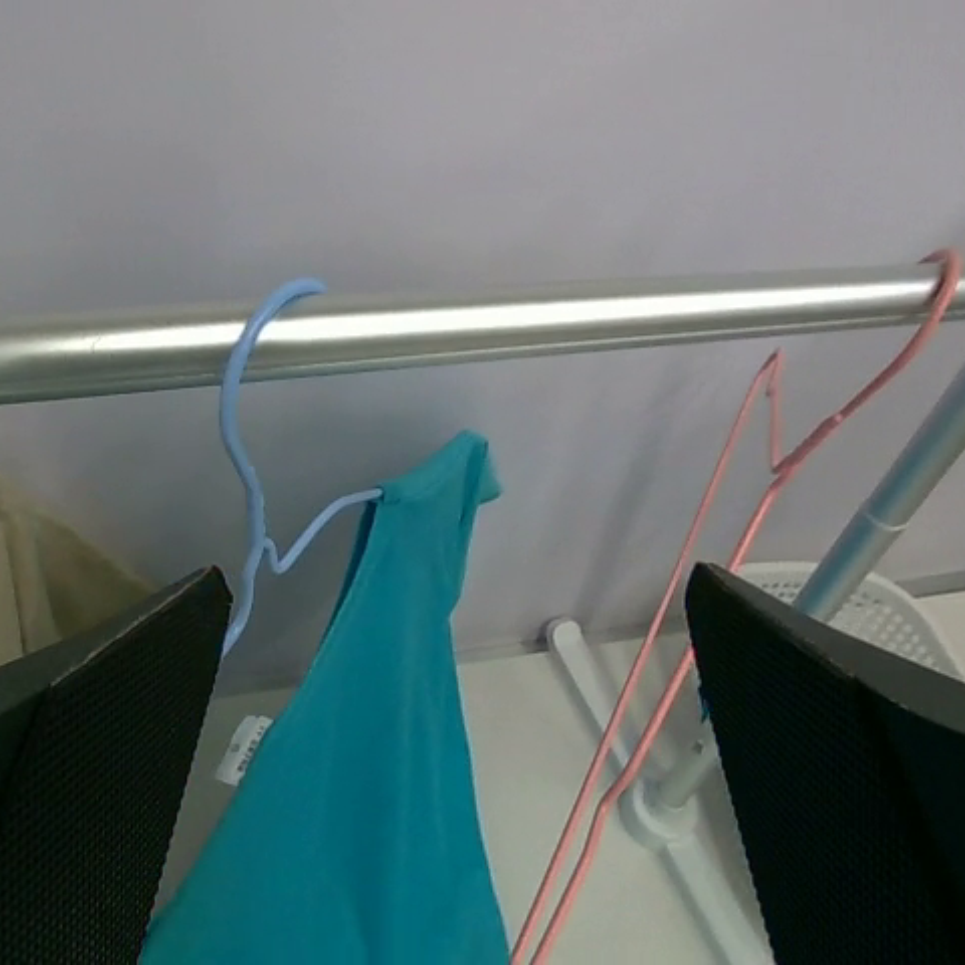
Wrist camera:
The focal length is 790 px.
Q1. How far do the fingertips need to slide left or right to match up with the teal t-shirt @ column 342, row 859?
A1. 55 mm to the left.

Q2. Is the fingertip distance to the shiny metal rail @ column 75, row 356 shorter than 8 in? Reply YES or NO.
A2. YES.

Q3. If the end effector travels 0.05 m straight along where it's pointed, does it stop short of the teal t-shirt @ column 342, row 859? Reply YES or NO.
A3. NO.

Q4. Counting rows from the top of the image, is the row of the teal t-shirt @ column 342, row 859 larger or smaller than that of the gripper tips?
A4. Larger.

